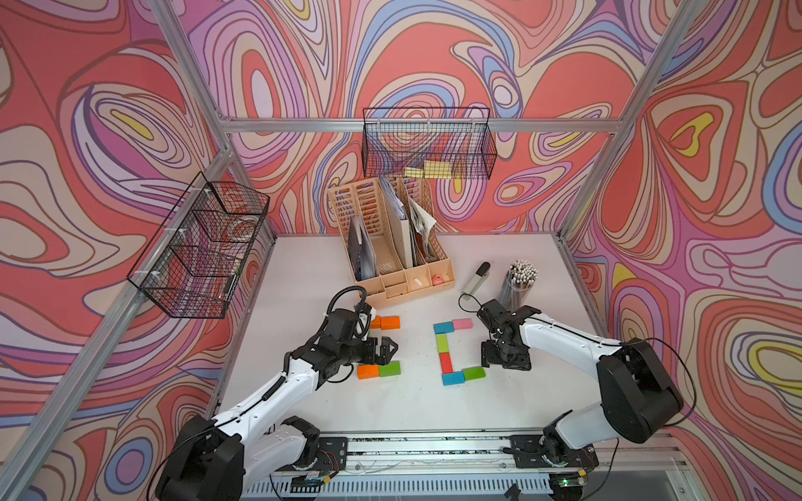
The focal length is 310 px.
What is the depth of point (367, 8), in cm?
73.1
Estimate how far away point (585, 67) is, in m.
0.830
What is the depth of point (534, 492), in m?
0.708
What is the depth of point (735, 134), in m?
0.615
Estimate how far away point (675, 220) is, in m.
0.751
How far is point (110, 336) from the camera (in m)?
0.556
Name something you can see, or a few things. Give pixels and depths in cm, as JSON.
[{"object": "red block", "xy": [446, 363], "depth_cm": 89.2}, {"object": "green block", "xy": [393, 368], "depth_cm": 87.6}, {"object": "orange block", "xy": [364, 372], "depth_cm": 86.2}, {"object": "orange block", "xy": [393, 322], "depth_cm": 97.1}, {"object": "yellow sticky notes pad", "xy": [425, 172], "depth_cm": 86.7}, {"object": "beige plastic file organizer", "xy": [396, 254], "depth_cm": 105.1}]
